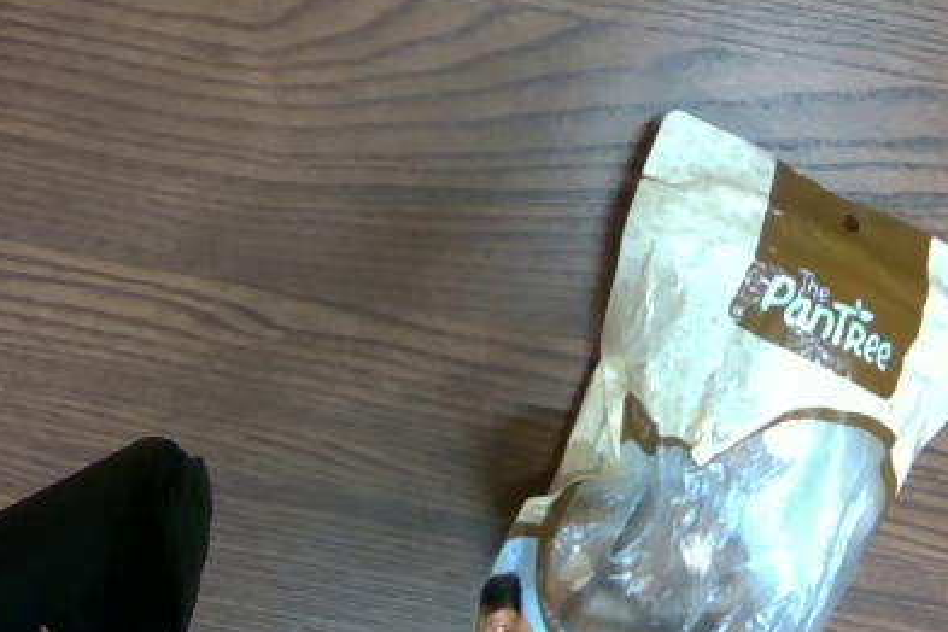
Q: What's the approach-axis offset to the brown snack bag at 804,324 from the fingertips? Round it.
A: roughly 6 inches
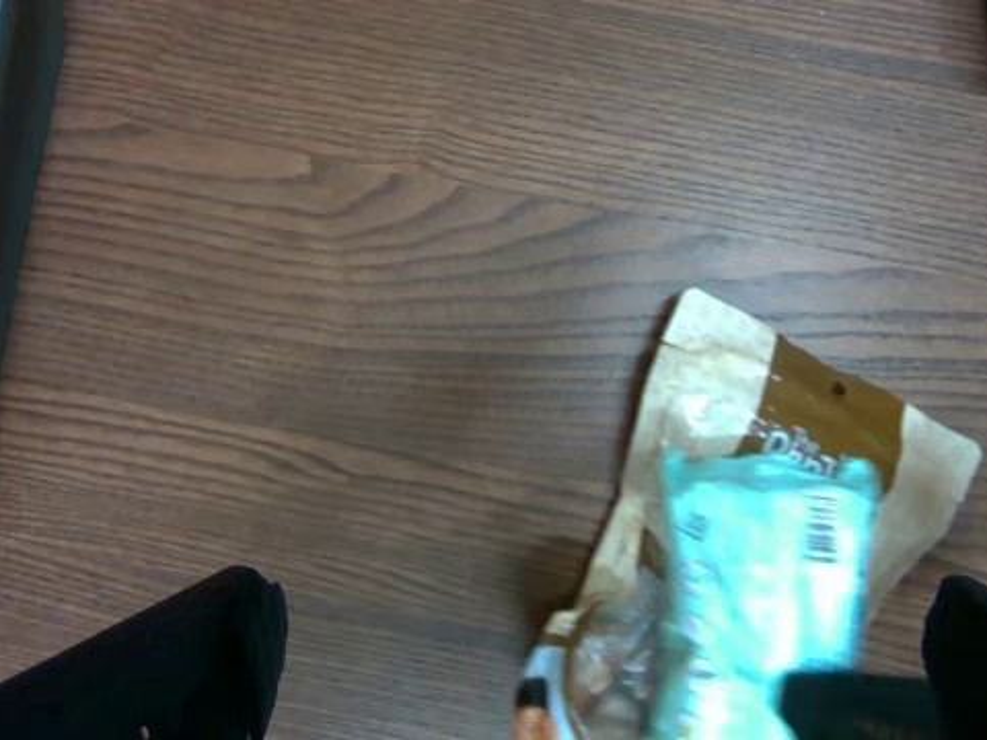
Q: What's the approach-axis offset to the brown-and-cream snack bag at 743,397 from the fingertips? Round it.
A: roughly 6 inches
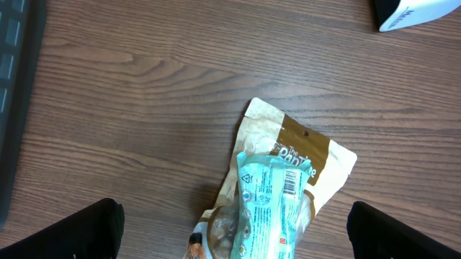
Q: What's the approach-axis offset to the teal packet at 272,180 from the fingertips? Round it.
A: roughly 5 inches
